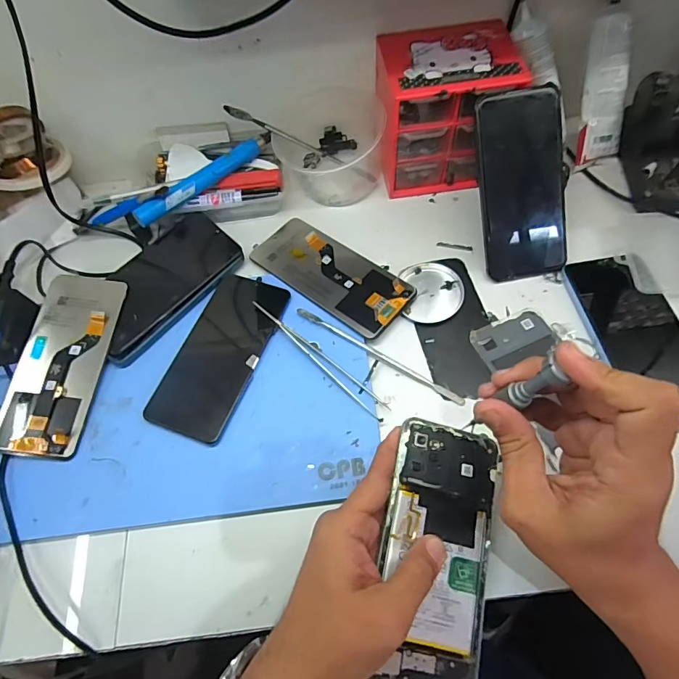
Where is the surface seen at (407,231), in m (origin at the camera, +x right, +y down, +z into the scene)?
(0.073, -0.117, 0.469)

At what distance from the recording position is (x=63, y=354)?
383 millimetres

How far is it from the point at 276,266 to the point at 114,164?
241mm

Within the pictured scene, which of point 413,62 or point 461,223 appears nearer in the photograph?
point 413,62

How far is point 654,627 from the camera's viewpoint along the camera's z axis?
0.743 feet

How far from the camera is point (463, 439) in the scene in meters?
0.323

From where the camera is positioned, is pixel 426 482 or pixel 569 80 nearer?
pixel 426 482

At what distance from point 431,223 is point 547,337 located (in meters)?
0.170

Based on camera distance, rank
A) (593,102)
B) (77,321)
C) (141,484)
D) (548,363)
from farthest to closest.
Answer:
(593,102) > (77,321) > (141,484) > (548,363)

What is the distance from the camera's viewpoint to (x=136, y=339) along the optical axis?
1.314 ft

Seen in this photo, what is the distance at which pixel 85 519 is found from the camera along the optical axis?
327 millimetres

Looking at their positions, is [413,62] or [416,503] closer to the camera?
[416,503]

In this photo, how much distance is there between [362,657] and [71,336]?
1.130ft

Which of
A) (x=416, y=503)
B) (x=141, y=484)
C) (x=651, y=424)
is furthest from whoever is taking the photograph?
(x=141, y=484)

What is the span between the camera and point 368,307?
1.326 ft

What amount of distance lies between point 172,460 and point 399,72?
15.39 inches

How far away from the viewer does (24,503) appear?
336mm

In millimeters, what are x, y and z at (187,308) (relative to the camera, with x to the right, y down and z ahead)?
(-145, -29, 413)

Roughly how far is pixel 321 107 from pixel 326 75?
0.031 meters

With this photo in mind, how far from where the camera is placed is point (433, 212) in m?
0.478

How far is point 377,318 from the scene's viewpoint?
39.7 centimetres

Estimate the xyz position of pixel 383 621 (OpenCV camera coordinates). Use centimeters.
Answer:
(2.4, 15.2, 23.4)

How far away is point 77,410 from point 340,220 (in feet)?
1.025
